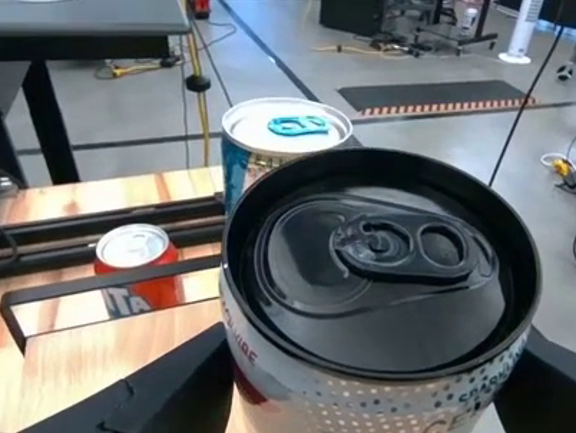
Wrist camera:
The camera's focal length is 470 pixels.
In the end effector frame, the vertical misalignment between the approach axis and the black-topped can is 2.2 cm up.
